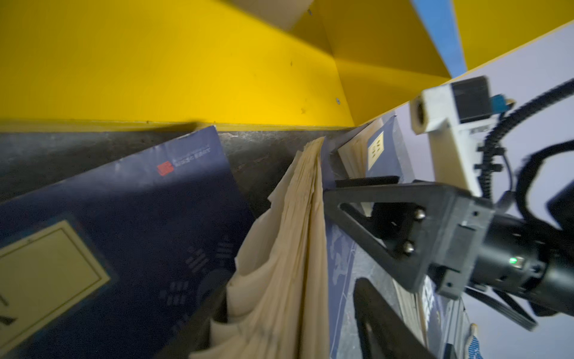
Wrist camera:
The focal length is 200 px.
Within the frame, could more equal-width items be lined up side by side to the right of the book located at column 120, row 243 than to its left?

Yes.

If a printed copy of the photo were rotated by 180 degrees twice, where would the book be, left or right?

Left.

